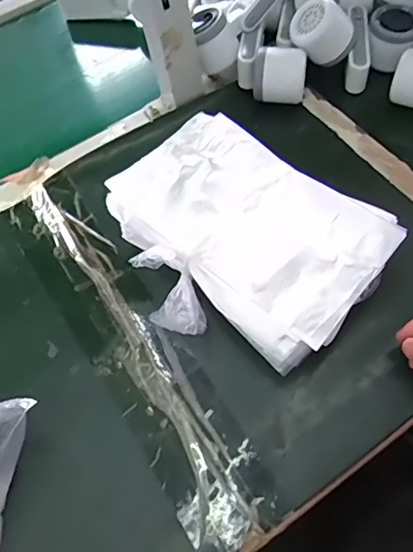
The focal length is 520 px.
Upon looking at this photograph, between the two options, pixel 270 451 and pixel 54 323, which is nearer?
pixel 270 451

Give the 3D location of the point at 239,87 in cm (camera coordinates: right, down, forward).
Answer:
(3.9, -22.2, 60.0)

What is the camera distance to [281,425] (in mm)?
420

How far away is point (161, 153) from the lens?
1.641 feet

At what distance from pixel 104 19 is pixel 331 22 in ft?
1.122

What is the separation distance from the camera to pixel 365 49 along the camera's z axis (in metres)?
0.565

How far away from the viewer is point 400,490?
0.550 meters

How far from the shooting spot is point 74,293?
1.649 ft

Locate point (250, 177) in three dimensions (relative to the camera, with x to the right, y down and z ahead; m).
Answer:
(0.041, -0.091, 0.472)

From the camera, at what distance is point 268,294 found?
1.386ft

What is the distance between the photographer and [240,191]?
18.27 inches

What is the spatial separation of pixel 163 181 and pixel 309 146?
0.592 ft

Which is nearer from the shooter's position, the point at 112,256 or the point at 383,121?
the point at 112,256

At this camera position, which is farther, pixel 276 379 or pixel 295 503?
pixel 276 379

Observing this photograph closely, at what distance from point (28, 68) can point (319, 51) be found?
41.7cm

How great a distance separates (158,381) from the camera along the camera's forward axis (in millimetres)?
450

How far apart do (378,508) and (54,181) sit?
0.478 meters

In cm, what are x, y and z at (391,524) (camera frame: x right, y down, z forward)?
(18.6, 24.8, 52.8)

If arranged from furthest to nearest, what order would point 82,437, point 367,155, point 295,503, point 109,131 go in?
point 109,131, point 367,155, point 82,437, point 295,503

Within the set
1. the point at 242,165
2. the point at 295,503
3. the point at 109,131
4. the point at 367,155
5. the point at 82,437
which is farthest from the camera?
the point at 109,131

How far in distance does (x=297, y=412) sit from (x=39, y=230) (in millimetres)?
318

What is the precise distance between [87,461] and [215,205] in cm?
23.6

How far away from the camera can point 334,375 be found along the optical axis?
1.401 feet
